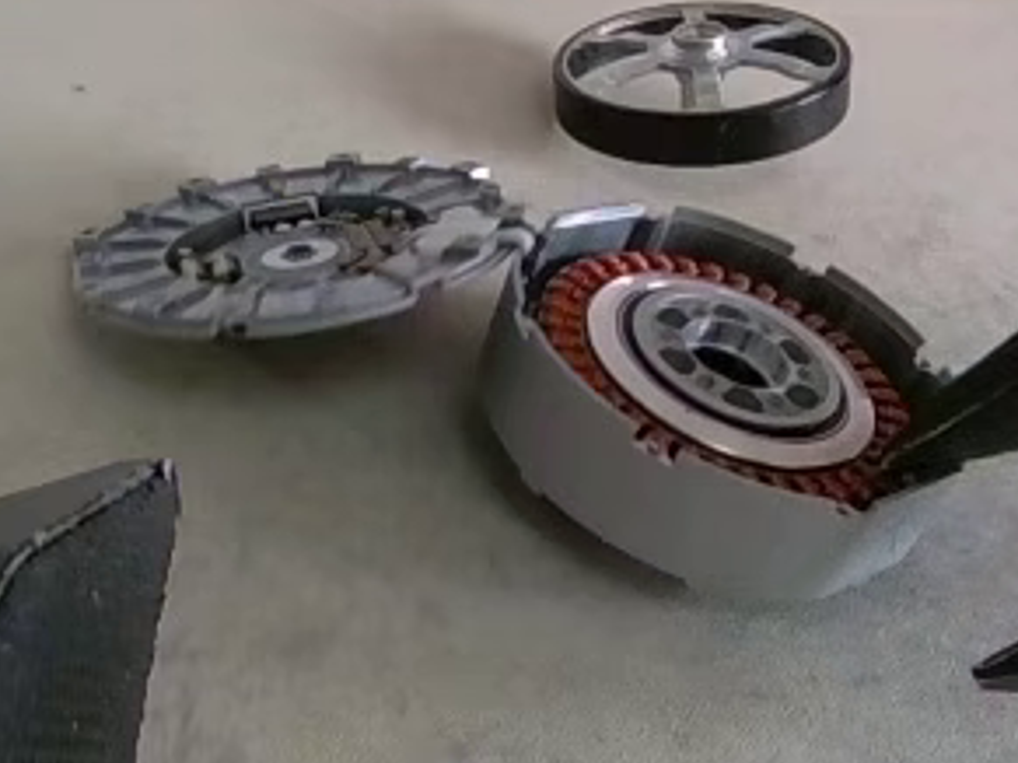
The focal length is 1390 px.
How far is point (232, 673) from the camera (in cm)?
20.6
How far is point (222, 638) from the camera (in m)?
0.21
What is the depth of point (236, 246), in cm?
28.2
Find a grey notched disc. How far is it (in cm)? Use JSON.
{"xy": [292, 250], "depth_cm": 27.8}
